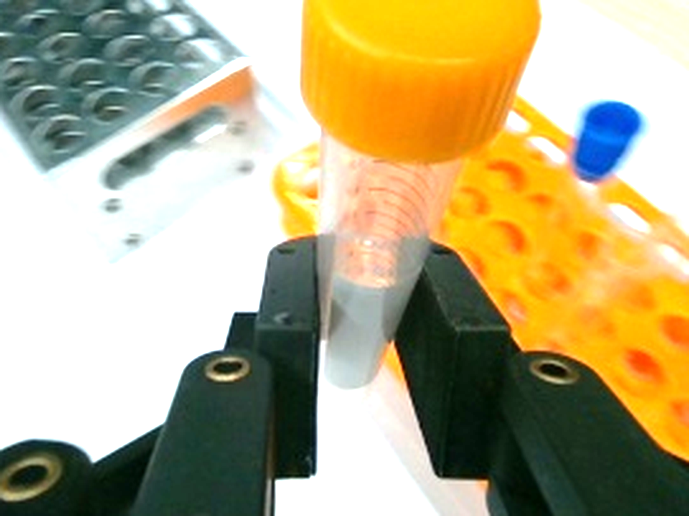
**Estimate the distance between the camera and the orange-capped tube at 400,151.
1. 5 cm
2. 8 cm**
1.

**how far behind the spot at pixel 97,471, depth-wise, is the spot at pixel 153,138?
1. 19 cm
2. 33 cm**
1.

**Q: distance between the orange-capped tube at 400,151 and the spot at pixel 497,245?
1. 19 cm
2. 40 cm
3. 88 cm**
1.

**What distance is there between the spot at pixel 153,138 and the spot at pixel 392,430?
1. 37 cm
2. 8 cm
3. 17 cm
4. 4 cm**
3.

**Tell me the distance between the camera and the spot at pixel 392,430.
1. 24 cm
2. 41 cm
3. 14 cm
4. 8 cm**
1.

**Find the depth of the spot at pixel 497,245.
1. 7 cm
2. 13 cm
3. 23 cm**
3.

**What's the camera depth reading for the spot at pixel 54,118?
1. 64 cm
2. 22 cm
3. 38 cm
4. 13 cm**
2.

